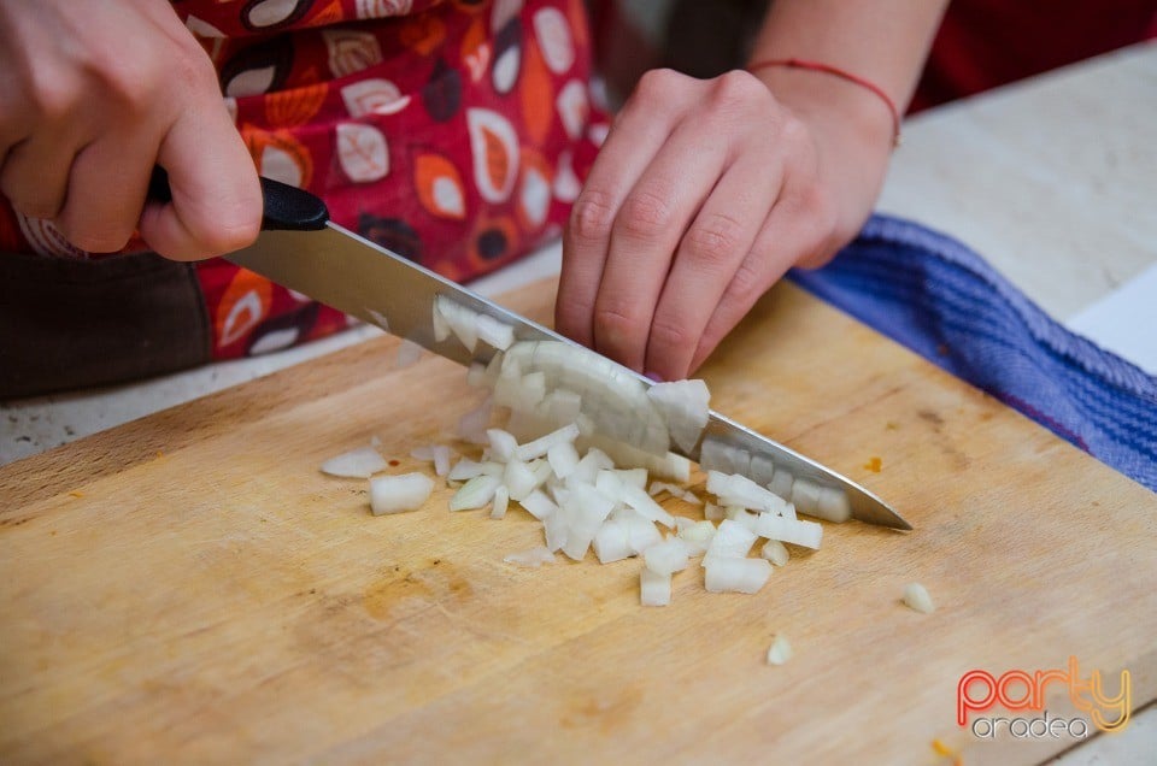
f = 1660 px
Tell which is farther away: the red string bracelet at (841, 76) or the chef's knife at (410, 318).
The red string bracelet
How far is the chef's knife at (410, 318) away from the red string bracelet at (841, 76) (cm)? A rough figure will do.
Roughly 17 centimeters
